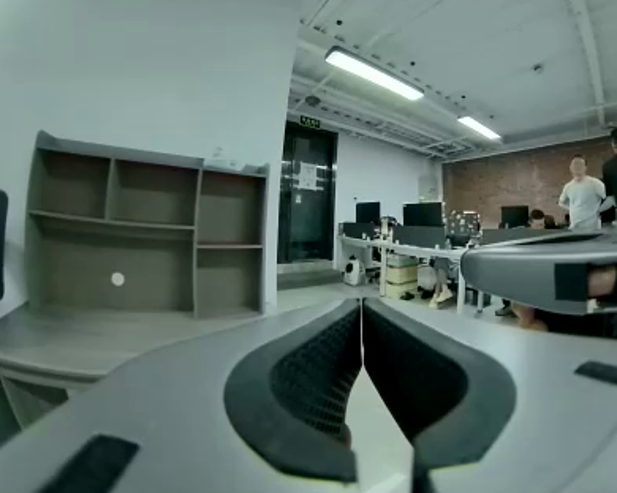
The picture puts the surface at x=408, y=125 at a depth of 327.9 centimetres.
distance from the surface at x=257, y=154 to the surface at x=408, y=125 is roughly 331.6 centimetres
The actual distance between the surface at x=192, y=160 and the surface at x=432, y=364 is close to 101.1 centimetres.
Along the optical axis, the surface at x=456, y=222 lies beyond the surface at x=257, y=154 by 129.7 centimetres.
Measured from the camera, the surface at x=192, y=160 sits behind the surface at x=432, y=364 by 80.5 centimetres.
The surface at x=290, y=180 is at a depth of 383.0 centimetres.
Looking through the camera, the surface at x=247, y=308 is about 103.5 centimetres away.
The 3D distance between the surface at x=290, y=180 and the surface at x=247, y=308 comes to 309.3 centimetres.
